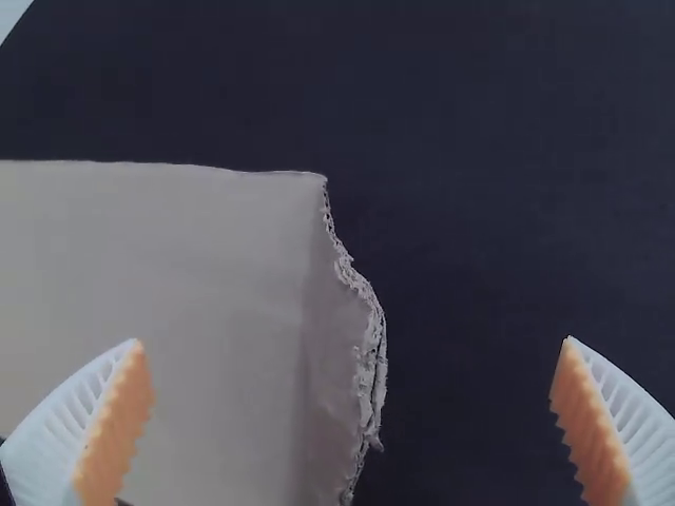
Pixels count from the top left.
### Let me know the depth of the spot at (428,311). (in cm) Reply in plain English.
Seen from the camera, the spot at (428,311) lies at a depth of 29.6 centimeters.

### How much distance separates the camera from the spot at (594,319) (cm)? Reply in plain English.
The z-distance from the camera to the spot at (594,319) is 27.2 centimeters.

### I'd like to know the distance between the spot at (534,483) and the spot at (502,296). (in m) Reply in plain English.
The segment joining the spot at (534,483) and the spot at (502,296) has a length of 0.099 meters.

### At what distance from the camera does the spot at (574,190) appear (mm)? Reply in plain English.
The spot at (574,190) is at a depth of 306 millimeters.

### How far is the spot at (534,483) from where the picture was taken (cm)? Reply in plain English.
Relative to the camera, the spot at (534,483) sits at a depth of 24.5 centimeters.

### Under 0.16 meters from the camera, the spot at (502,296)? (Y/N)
N

